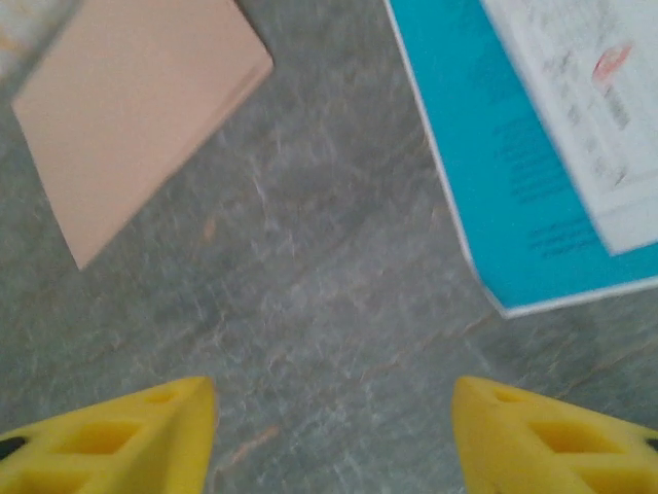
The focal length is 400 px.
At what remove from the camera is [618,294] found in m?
0.201

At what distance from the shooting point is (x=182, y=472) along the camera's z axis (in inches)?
2.97

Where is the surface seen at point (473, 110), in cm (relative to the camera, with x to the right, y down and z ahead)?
(8.5, -8.0, 24.2)

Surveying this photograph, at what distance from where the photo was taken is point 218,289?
13.06 inches

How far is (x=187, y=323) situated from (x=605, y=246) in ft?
1.011

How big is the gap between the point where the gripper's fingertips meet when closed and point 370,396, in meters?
0.181

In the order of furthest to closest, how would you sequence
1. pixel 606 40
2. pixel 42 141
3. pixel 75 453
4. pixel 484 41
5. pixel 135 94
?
1. pixel 42 141
2. pixel 135 94
3. pixel 484 41
4. pixel 606 40
5. pixel 75 453

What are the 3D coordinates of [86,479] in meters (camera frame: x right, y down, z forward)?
(-0.034, 0.033, 0.056)

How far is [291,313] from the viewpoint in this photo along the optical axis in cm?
29.5

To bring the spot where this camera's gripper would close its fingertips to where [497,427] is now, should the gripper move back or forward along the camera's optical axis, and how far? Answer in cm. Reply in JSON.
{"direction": "back", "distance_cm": 2.4}

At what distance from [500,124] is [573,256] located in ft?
0.281

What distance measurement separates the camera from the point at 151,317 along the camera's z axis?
0.369 m

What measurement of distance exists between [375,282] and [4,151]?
22.23 inches

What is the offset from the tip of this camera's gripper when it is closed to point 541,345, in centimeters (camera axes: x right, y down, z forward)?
(11.2, 2.0, 12.3)

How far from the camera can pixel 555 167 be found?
0.218 meters

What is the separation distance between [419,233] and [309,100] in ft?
0.438

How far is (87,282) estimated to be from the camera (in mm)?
422

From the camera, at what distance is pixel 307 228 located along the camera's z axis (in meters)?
0.295

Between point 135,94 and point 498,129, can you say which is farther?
point 135,94

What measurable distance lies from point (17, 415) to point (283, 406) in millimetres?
384

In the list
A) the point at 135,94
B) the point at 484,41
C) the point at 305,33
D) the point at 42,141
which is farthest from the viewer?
the point at 42,141

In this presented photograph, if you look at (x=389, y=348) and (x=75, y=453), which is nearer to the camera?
(x=75, y=453)

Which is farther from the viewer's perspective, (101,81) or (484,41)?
(101,81)

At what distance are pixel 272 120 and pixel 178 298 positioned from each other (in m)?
0.175

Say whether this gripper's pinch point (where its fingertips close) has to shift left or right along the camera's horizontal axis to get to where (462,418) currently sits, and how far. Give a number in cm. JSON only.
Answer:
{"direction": "right", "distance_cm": 2.8}

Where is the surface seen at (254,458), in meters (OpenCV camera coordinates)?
(-0.060, 0.162, 0.302)

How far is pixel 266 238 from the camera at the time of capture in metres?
0.312
